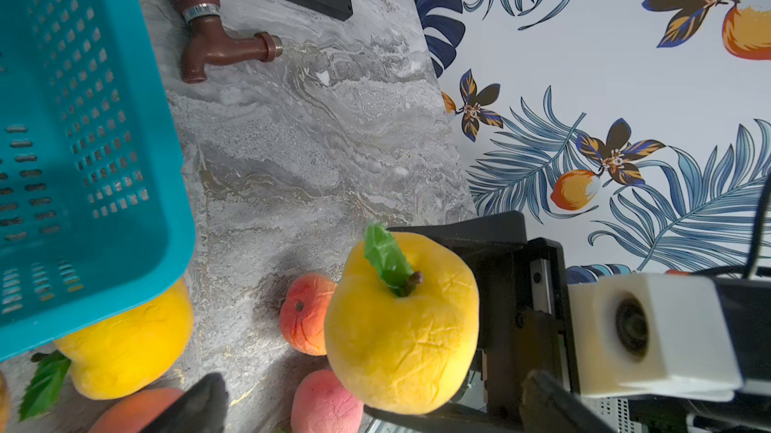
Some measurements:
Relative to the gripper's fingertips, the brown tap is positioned 15 centimetres left, 9 centimetres up and 25 centimetres forward.
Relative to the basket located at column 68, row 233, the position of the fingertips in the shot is lower.
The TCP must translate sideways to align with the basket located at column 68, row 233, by 21 centimetres left.
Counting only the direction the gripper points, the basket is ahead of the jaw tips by 12 centimetres.
